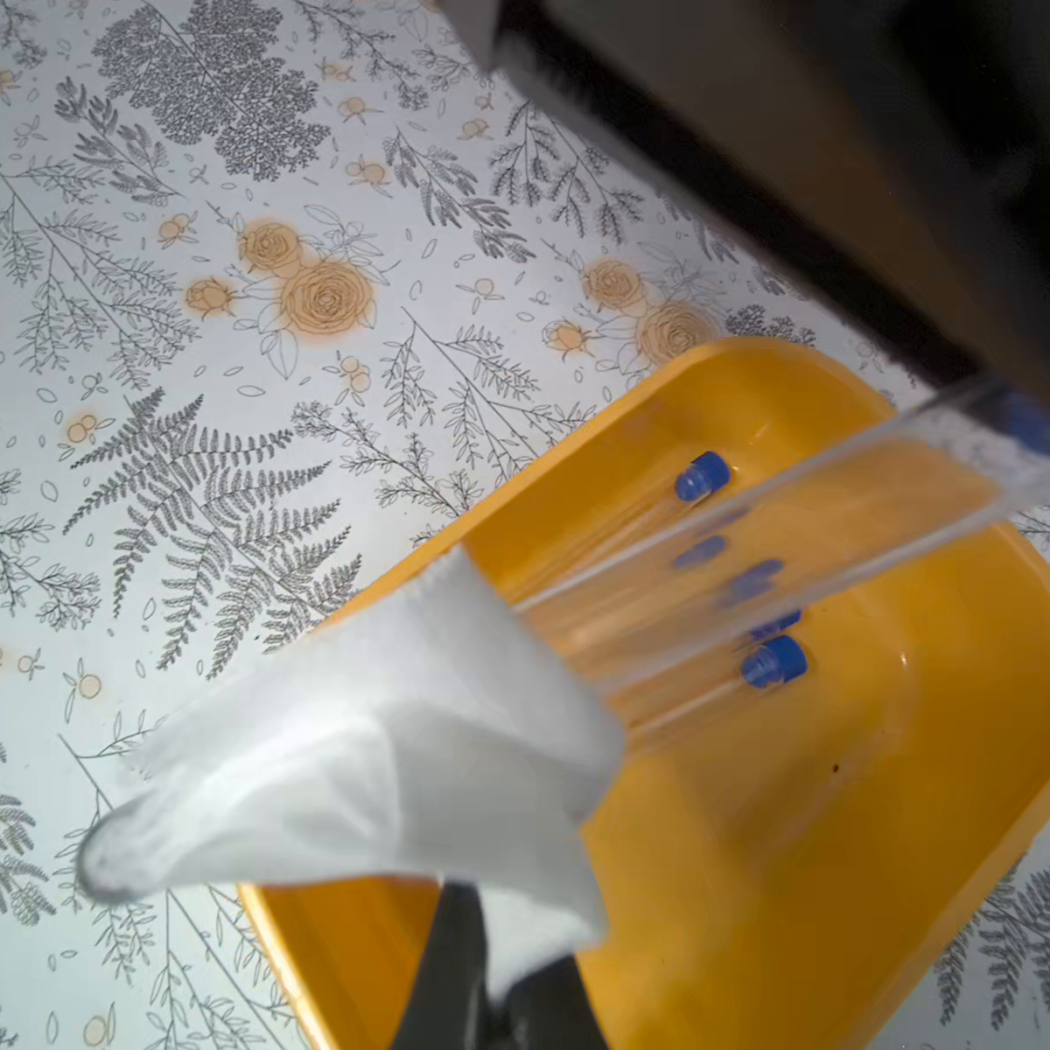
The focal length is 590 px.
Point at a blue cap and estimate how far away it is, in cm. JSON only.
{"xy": [773, 665], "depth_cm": 22.4}
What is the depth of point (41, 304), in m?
0.281
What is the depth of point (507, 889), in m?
0.069
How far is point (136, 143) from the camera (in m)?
0.313
